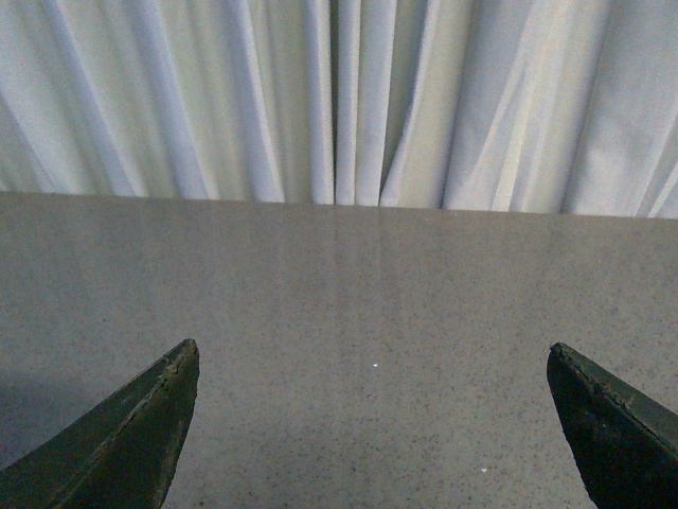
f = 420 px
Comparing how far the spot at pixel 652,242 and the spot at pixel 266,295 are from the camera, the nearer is the spot at pixel 266,295.
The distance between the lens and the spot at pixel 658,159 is 55.0 cm.
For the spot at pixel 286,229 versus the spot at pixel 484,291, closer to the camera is the spot at pixel 484,291.
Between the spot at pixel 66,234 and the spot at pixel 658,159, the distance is 84.8 cm.
